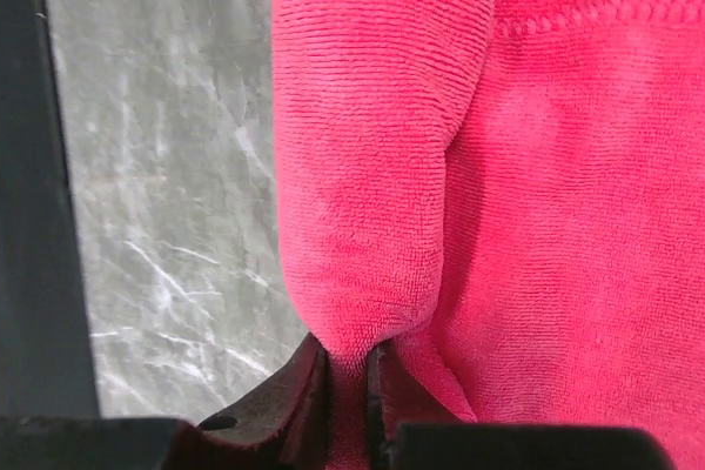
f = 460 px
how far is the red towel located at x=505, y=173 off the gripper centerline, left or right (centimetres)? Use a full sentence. Lining my fingers up with the red towel located at x=505, y=173 takes a sideways move of 4 centimeters right.
